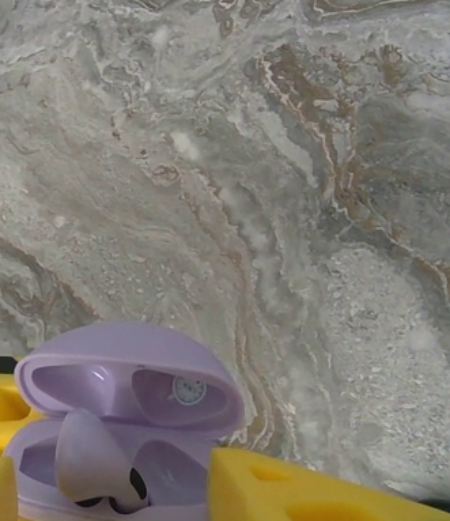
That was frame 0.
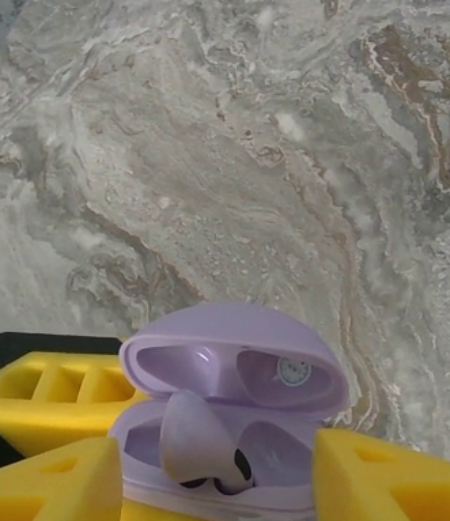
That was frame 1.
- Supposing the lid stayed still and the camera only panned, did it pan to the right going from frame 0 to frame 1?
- No.
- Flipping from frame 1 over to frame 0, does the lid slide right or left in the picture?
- Left.
